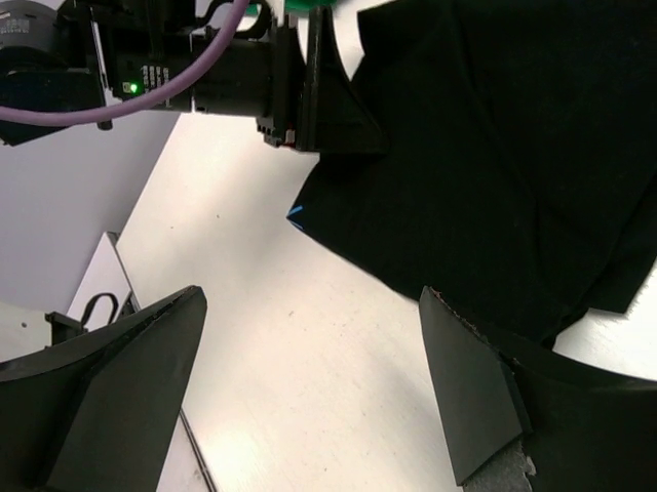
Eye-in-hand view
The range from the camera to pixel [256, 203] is 487 mm.
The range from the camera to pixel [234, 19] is 243 mm.
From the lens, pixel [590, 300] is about 233 mm away.
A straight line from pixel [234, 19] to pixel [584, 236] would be 250 mm long.
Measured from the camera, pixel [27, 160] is 637 mm away.
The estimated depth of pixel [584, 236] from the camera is 241 mm.
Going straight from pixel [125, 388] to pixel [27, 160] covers 721 mm.
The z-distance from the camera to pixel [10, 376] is 66 mm.
